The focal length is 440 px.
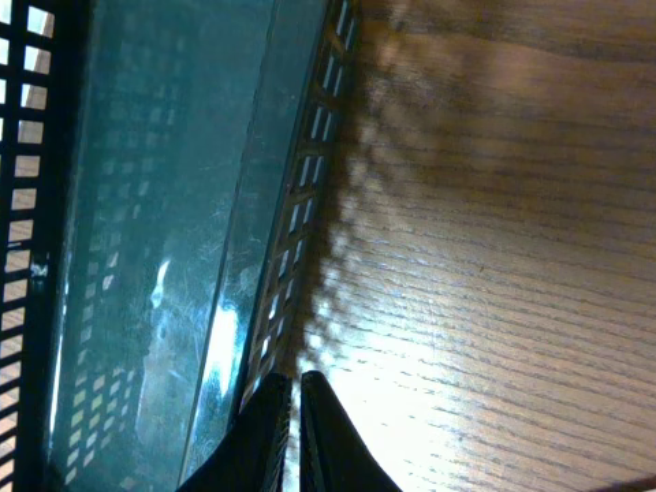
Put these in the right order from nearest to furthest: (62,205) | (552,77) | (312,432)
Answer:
(312,432), (552,77), (62,205)

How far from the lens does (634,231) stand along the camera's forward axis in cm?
13.1

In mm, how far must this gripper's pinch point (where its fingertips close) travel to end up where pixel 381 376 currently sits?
68

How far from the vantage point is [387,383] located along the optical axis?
0.514 feet

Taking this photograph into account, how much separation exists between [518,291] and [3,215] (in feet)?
0.614

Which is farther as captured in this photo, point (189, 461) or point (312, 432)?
point (189, 461)

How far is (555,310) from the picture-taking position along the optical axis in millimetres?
140

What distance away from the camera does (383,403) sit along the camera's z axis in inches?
6.23

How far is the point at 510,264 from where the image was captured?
0.140 meters

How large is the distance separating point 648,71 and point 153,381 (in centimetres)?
19.6

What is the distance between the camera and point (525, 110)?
0.434 ft

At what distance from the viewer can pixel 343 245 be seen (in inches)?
5.99

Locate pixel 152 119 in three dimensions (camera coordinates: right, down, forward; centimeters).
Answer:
(-6.7, -4.8, 16.4)

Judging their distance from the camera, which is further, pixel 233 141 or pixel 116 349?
pixel 116 349

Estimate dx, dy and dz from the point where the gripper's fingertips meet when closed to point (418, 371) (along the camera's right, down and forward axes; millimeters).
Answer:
(38, 8, 59)

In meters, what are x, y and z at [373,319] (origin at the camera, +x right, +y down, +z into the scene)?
(0.015, 0.025, 0.154)

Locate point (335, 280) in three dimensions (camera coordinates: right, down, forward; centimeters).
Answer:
(0.2, 1.2, 15.5)

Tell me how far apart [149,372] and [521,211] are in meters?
0.152

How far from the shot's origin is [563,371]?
0.142 meters

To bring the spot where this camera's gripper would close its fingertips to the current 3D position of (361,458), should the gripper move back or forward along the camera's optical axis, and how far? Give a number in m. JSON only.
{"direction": "back", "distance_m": 0.031}

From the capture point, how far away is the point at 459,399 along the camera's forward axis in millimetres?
151

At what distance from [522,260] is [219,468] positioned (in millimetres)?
111

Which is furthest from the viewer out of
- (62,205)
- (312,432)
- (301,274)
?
(62,205)

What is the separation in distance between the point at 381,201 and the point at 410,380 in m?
0.062

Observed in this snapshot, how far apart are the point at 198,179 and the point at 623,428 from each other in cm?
16.1

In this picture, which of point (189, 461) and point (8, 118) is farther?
point (189, 461)

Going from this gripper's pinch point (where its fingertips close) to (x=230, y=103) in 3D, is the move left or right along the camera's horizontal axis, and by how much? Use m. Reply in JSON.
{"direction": "left", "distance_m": 0.027}
